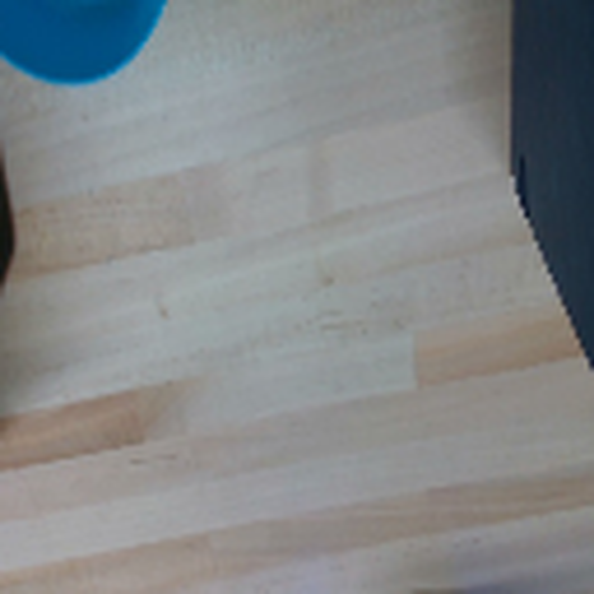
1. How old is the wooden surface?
Can't tell from the photo.
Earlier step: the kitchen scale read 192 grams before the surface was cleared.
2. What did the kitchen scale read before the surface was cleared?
The kitchen scale read 192 grams.
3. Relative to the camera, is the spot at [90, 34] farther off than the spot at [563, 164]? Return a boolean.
true
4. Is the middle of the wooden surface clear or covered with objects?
Clear.
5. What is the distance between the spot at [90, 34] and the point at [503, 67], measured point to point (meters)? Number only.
0.217
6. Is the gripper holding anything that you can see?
No, nothing can be seen held in the gripper.
